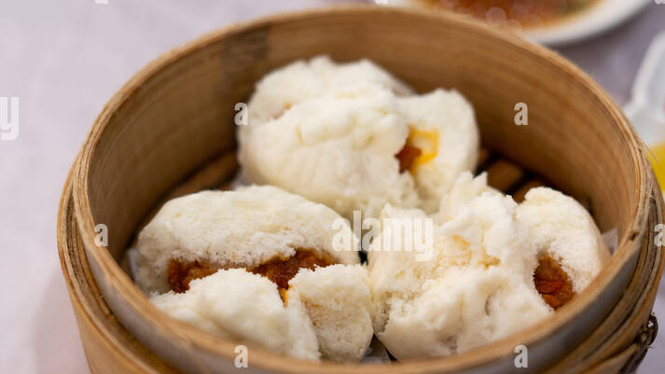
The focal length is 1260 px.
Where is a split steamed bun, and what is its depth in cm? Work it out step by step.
Pixel: (478, 267)
Edge pixels: (374, 304), (595, 226)
Size in the image = √((595 - 374)² + (304 - 226)²) = 234 px
Actual size ≈ 7.1 cm
Depth = focal length · actual size / size in the image = 1260 · 7.1 / 234 = 38.2 cm
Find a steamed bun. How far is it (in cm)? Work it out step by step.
Pixel: (358, 141)
Edge pixels: (240, 131), (477, 151)
Size in the image = √((477 - 240)² + (151 - 131)²) = 238 px
Actual size ≈ 7.9 cm
Depth = focal length · actual size / size in the image = 1260 · 7.9 / 238 = 41.8 cm
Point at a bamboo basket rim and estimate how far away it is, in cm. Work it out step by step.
Pixel: (354, 367)
Edge pixels: (78, 213), (645, 222)
Size in the image = √((645 - 78)² + (222 - 213)²) = 567 px
Actual size ≈ 15.3 cm
Depth = focal length · actual size / size in the image = 1260 · 15.3 / 567 = 34.0 cm
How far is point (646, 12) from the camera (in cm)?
59.1
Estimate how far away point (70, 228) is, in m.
0.368
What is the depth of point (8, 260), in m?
0.468
